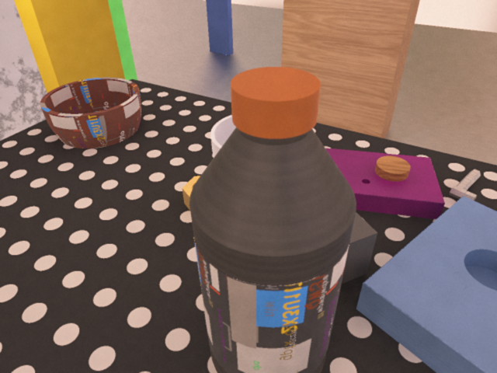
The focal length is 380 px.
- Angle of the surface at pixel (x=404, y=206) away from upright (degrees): 0
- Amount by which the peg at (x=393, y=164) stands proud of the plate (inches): 0.3
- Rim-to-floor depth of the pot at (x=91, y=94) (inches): 1.5
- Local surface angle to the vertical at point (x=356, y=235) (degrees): 89
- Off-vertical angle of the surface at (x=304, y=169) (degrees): 33
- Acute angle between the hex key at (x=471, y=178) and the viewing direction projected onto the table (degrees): 47
